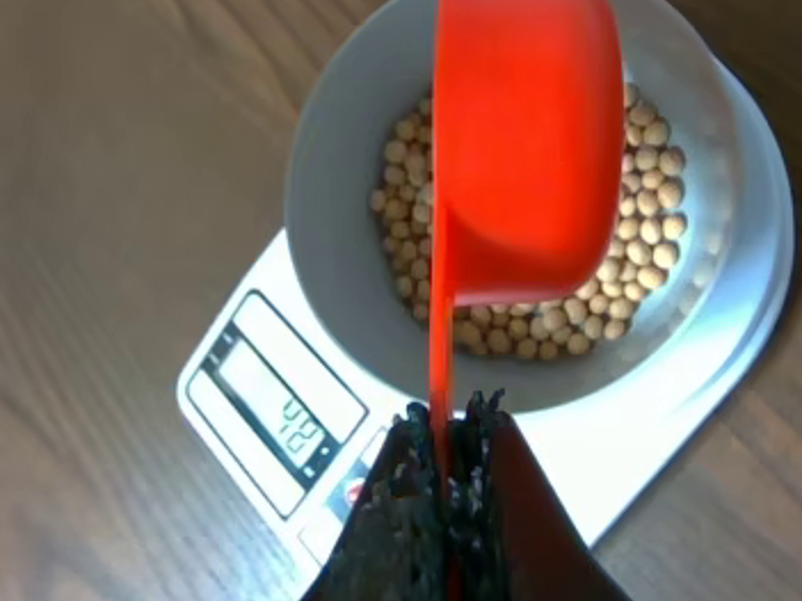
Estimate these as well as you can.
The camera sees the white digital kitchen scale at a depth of 269 mm.
